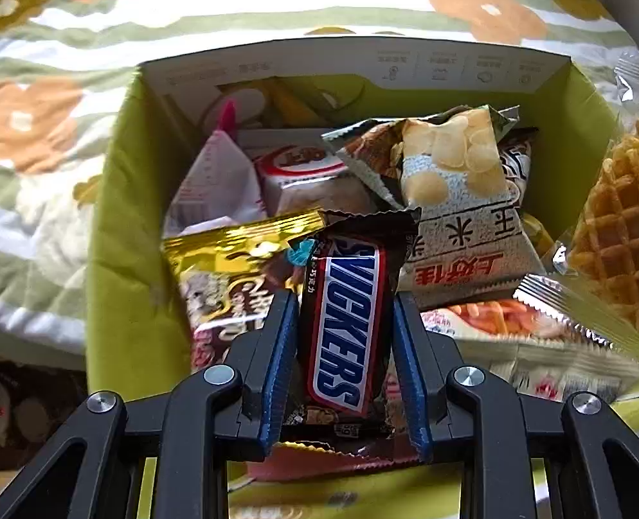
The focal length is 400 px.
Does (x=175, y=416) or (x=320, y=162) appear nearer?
(x=175, y=416)

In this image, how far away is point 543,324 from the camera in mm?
137

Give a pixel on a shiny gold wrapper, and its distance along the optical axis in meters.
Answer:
(242, 277), 0.189 meters

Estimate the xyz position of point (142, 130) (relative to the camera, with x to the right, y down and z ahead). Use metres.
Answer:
(-0.107, -0.074, 0.212)

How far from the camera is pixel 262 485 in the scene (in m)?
0.20

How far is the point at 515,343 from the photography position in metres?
0.13

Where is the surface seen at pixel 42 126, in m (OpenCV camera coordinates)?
(-0.488, -0.208, 0.539)

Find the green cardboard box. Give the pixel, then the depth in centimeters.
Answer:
(120, 219), 18.6 centimeters

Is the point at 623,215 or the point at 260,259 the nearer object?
the point at 623,215

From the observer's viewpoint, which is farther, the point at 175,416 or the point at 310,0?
the point at 310,0

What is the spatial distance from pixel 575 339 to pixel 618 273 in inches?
1.35

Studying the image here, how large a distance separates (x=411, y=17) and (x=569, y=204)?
0.64m

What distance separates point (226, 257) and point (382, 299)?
10.7 cm

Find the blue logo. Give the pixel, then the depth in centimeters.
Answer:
[345, 323], 11.2 centimeters

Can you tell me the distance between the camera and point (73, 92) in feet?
1.92

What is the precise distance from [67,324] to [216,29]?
1.932 feet

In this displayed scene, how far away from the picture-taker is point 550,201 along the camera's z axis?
270 millimetres

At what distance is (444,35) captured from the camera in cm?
67.9

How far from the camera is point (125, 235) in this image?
18.9 centimetres

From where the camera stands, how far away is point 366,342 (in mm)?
110
